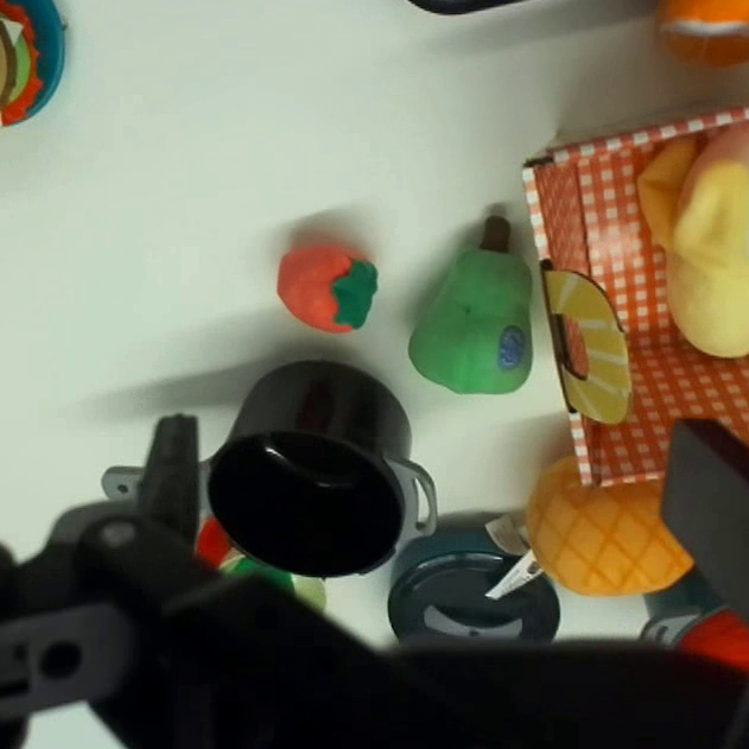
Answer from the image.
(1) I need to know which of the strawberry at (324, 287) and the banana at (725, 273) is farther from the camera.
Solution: I'd go with the strawberry.
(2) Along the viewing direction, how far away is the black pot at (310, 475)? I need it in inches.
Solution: 23.1 inches, roughly.
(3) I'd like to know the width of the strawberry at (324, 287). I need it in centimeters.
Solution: It's about 5.5 centimeters across.
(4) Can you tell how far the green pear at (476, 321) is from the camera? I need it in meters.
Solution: Roughly 0.466 meters.
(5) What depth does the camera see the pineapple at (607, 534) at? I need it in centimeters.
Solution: I'd say 49.4 centimeters.
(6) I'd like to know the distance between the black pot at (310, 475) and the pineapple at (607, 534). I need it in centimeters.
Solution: Straight line: 18.8 centimeters.
